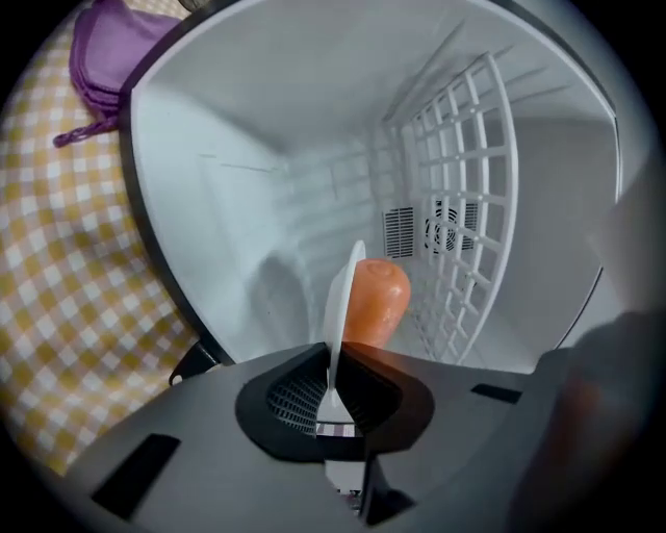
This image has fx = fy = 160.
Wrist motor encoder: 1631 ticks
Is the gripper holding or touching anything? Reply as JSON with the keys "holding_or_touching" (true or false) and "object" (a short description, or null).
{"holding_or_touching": true, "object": "white flat utensil-like item"}
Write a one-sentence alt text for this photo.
A wrist-camera view into a white bin-like container with a grid divider, with a rounded orange object near the gripper and a checked cloth to the left.
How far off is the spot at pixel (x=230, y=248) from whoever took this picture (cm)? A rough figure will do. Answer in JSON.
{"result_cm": 11}
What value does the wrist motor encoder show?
1631 ticks
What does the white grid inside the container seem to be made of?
White plastic
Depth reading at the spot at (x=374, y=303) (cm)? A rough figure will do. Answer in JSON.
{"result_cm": 10}
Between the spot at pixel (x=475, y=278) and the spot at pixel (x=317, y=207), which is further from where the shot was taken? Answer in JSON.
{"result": "spot at pixel (x=317, y=207)"}
